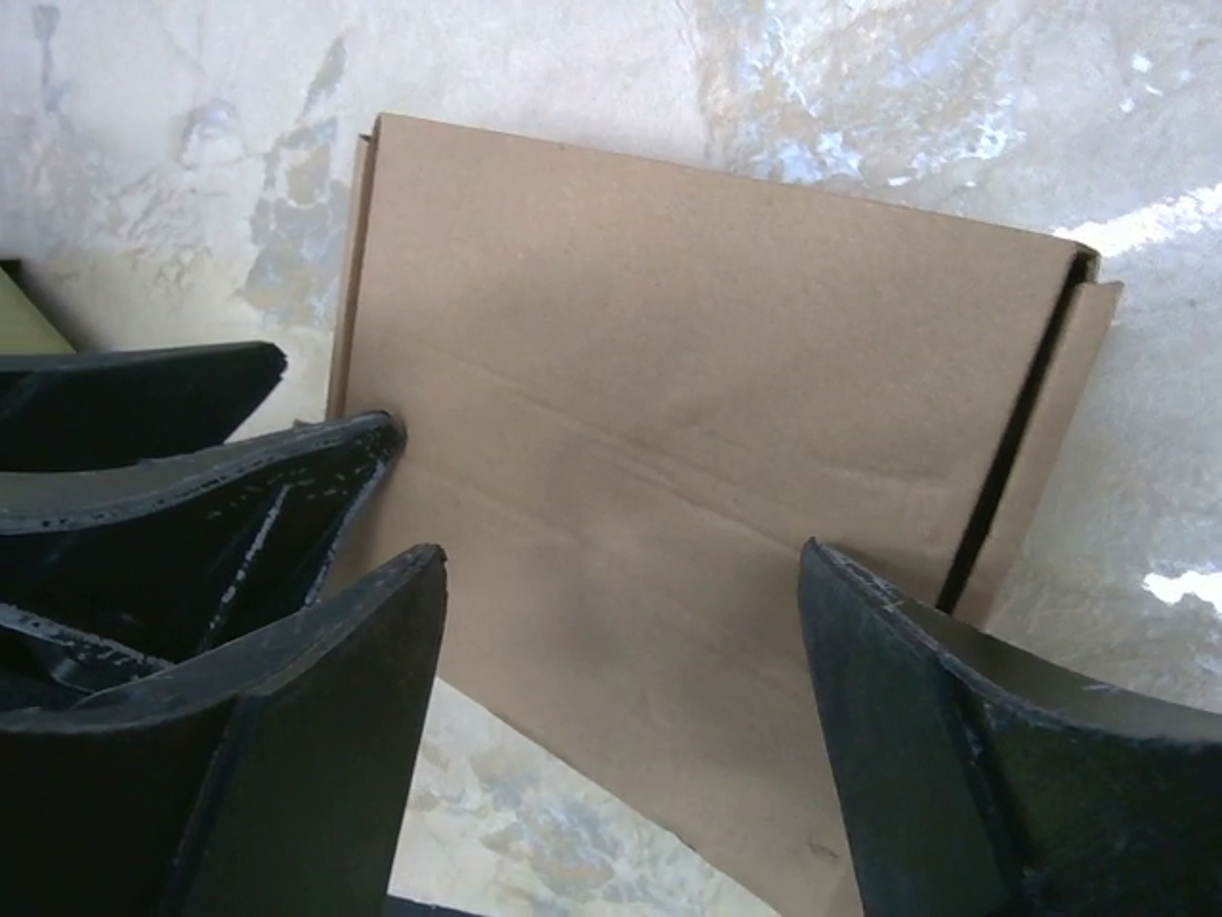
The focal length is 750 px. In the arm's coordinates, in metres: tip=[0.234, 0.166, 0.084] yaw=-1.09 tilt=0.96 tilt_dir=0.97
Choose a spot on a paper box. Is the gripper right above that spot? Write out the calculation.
Paper box: pixel (659, 373)
Spot straight below the gripper: (678, 544)
Offset right in the image ≈ -0.003 m
Offset up in the image ≈ 0.038 m
Image right, in the arm's axes = (cos(yaw), sin(yaw)) = (cos(-1.09), sin(-1.09)) = (0.462, -0.887)
Image up, in the arm's axes = (-sin(yaw), cos(yaw)) = (0.887, 0.462)
Move = offset right × image right + offset up × image up = -0.003 × (0.462, -0.887) + 0.038 × (0.887, 0.462) = (0.032, 0.020) m
New position = tip + move = (0.234, 0.166) + (0.032, 0.020) = (0.266, 0.186) m
Length of the move = √(0.032² + 0.020²) = 0.038 m
Lined up (within 0.02 m)? 0.038 ≥ 0.02, so no
